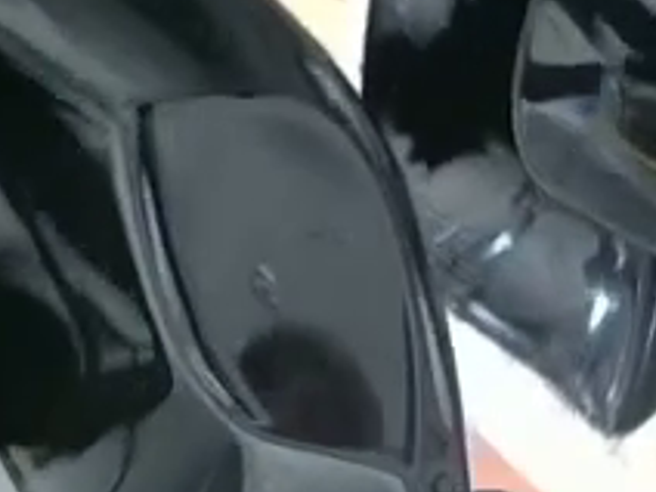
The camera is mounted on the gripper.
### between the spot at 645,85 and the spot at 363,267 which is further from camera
The spot at 645,85.

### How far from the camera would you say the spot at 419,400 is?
Approximately 0.110 m.

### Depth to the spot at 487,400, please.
Approximately 0.221 m.

